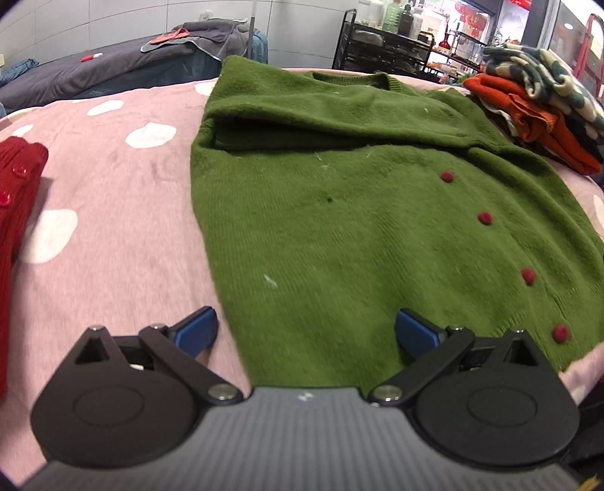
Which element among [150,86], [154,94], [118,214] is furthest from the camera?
[150,86]

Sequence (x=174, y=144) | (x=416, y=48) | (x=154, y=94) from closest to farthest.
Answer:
(x=174, y=144), (x=154, y=94), (x=416, y=48)

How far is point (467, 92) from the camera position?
1.430ft

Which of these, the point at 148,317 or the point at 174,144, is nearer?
the point at 148,317

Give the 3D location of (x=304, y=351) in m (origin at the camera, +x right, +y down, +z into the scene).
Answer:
(-0.001, 0.051, 0.130)

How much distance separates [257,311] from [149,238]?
0.352 ft

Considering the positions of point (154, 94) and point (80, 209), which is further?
point (154, 94)

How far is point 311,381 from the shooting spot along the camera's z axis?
0.394ft

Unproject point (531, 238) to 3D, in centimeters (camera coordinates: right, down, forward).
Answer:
(20.6, -0.6, 19.6)

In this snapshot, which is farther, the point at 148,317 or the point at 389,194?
the point at 389,194

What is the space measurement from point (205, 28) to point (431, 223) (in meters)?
1.01

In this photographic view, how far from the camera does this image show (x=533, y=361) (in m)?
0.06

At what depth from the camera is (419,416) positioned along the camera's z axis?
0.05m

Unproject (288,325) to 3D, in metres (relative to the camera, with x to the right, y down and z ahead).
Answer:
(-0.009, 0.041, 0.138)

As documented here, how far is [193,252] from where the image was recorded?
184 millimetres

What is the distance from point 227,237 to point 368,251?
9.2 centimetres

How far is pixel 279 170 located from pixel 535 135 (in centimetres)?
39.8

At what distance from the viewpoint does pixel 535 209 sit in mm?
238

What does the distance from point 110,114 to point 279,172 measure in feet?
1.07

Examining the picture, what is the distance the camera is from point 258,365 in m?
0.12

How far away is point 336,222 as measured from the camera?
20.1cm

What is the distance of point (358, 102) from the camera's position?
0.32 metres

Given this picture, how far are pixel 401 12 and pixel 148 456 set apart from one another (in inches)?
54.64
